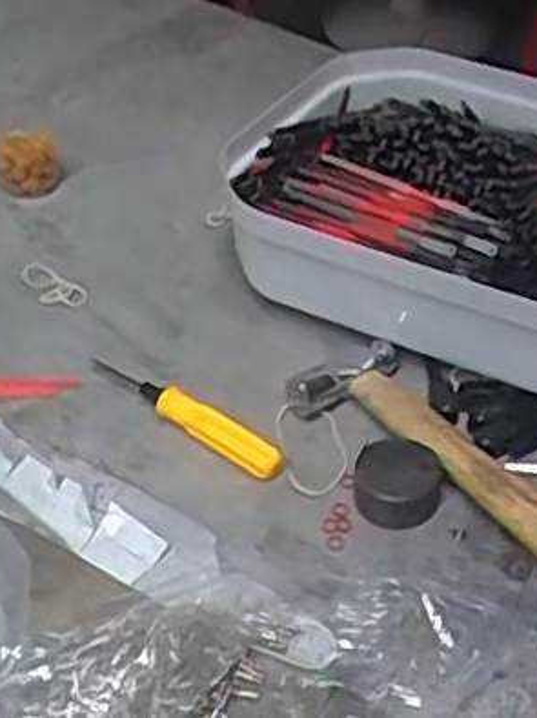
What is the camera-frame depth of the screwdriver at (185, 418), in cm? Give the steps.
Opposite edges: (93, 358), (277, 476)
Actual size across the view ≈ 10.6 cm
Size in pixels = sqrt((277 - 93)^2 + (476 - 358)^2) = 219 px
Focal length ≈ 1050 px
Distance from the camera = focal length * actual size / size in pixels = 1050 * 10.6 / 219 = 50.8 cm
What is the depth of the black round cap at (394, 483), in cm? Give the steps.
Opposite edges: (352, 478), (445, 478)
Actual size across the view ≈ 4.2 cm
Size in pixels = 445 - 352 = 93 px
Distance from the camera = focal length * actual size / size in pixels = 1050 * 4.2 / 93 = 47.4 cm
